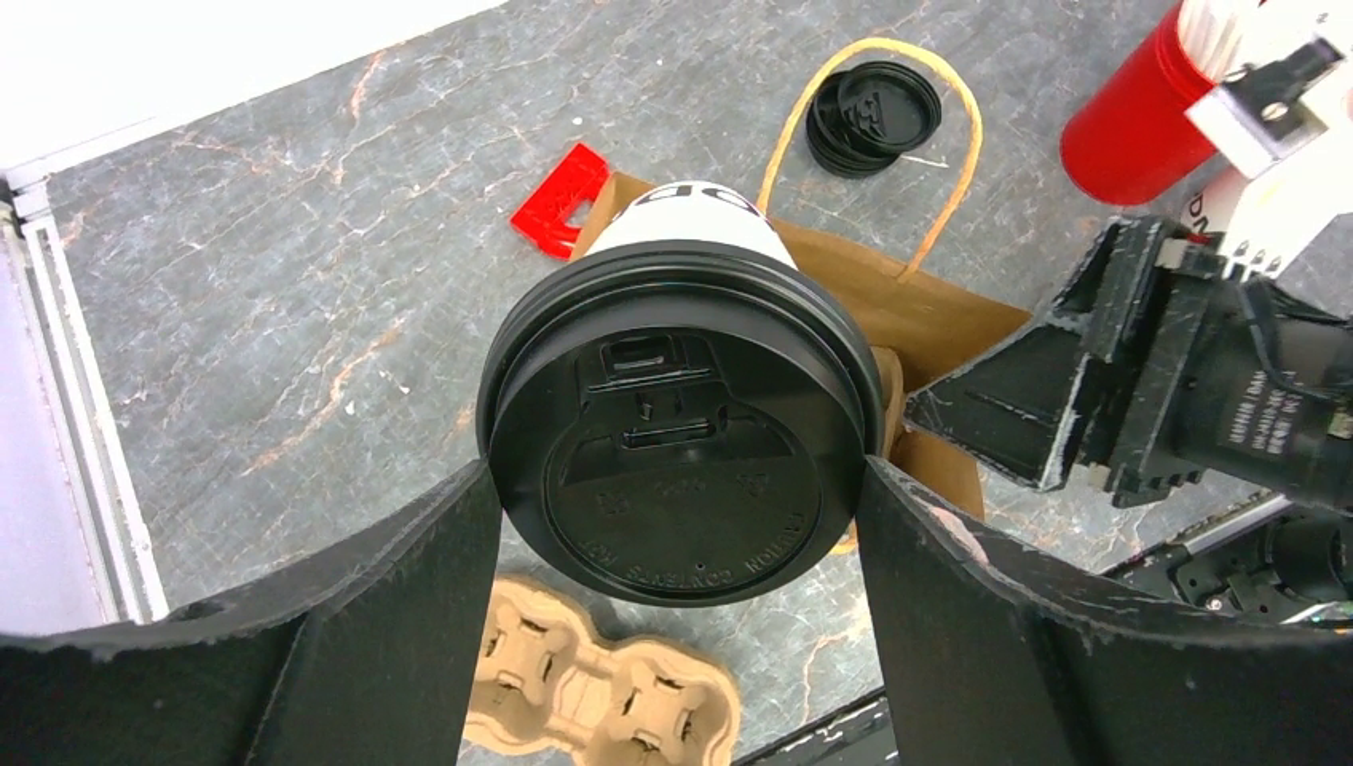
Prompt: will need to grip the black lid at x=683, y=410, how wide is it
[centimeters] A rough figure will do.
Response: The estimated width of the black lid at x=683, y=410 is 8cm.

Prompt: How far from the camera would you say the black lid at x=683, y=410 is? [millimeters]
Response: In camera coordinates, the black lid at x=683, y=410 has a depth of 129mm.

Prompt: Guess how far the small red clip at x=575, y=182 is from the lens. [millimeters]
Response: From where the picture was taken, the small red clip at x=575, y=182 is about 602mm away.

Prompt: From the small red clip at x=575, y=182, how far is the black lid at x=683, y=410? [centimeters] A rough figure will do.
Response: A string stretched from the small red clip at x=575, y=182 to the black lid at x=683, y=410 would measure 52cm.

